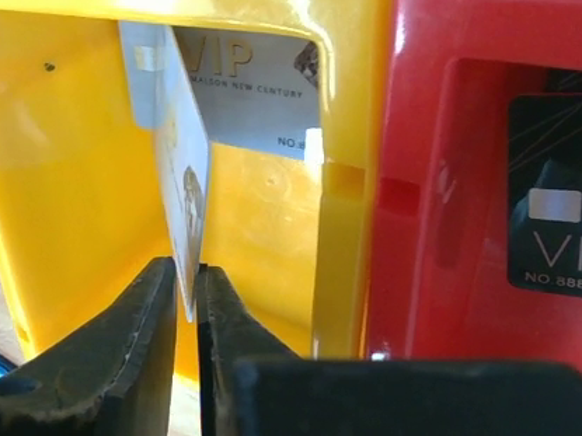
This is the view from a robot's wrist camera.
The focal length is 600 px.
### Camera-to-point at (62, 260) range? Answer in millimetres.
197 mm.

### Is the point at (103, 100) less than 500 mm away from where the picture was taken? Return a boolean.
True

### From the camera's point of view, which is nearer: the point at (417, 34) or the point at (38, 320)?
The point at (417, 34).

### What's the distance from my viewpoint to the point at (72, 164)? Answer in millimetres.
190 mm.

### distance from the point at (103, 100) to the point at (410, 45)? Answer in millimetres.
132 mm.

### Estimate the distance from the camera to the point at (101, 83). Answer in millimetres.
192 mm.

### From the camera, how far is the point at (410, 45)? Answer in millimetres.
91 mm.

